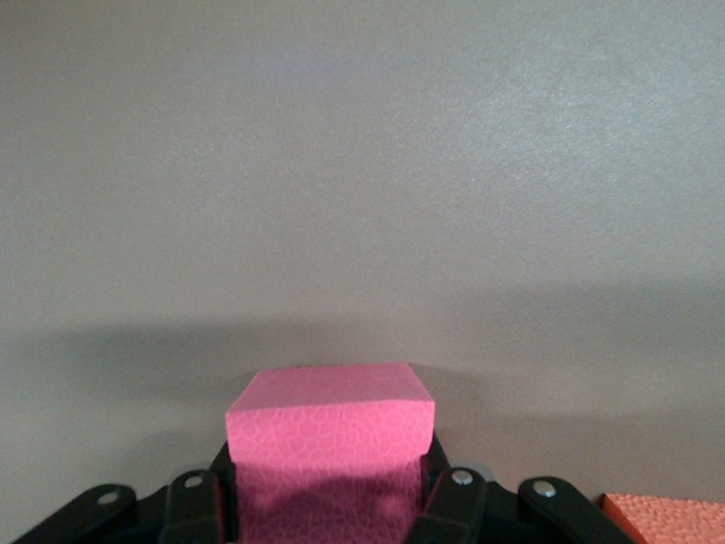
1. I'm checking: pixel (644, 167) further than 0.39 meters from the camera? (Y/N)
N
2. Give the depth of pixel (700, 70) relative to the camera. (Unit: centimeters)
Approx. 16.6 centimeters
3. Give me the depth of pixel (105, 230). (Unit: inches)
Approx. 7.3 inches
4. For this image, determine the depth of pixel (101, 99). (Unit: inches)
Approx. 7.1 inches
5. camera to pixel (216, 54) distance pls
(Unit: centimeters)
Approx. 17.6 centimeters
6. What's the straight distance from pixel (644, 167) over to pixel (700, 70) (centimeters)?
Approx. 4.0 centimeters
